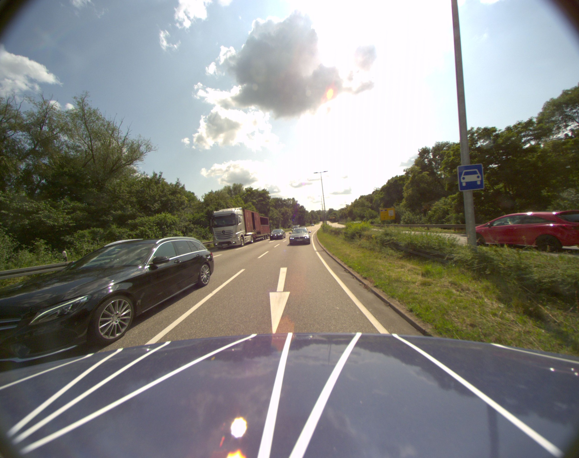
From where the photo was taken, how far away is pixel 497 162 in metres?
16.0

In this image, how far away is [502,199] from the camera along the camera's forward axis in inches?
689

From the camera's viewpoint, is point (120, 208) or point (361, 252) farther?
point (120, 208)

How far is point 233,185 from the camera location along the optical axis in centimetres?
7207

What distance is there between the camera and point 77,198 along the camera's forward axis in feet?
73.5

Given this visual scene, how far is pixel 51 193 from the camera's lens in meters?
19.6

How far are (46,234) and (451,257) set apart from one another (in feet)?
101

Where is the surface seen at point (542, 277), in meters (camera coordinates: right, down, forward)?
(4.18, 0.77, 3.38)

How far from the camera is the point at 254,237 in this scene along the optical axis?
25342 mm

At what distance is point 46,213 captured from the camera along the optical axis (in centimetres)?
1697

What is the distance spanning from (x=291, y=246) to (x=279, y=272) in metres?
9.76

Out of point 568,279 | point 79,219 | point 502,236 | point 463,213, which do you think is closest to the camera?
point 568,279

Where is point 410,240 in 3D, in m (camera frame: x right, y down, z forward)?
(4.31, 0.32, 7.31)

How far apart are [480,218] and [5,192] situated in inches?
1768

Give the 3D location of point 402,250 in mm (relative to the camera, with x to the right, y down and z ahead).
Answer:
(3958, 687, 7181)

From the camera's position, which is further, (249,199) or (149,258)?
(249,199)

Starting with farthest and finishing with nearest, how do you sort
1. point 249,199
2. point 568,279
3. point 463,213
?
point 249,199
point 463,213
point 568,279

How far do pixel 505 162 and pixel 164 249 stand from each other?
23390mm

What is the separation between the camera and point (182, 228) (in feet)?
75.7

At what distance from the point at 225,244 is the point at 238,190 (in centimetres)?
5594

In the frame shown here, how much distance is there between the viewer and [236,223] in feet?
62.4

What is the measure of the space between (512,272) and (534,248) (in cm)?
605

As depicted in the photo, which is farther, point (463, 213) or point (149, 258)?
point (463, 213)
